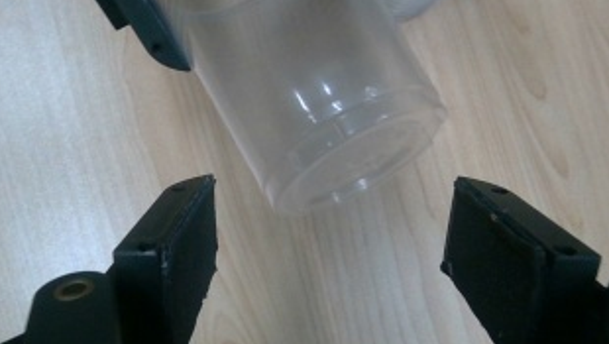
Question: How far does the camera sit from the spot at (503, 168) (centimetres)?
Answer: It's roughly 25.9 cm from the lens.

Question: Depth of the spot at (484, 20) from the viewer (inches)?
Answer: It's 10.4 in away.

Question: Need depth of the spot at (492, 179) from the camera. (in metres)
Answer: I'd estimate 0.257 m.

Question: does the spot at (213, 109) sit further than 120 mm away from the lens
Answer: Yes.

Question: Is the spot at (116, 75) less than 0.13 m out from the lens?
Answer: No.

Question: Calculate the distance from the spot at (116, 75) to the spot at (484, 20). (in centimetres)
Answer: Close to 21.3 cm.

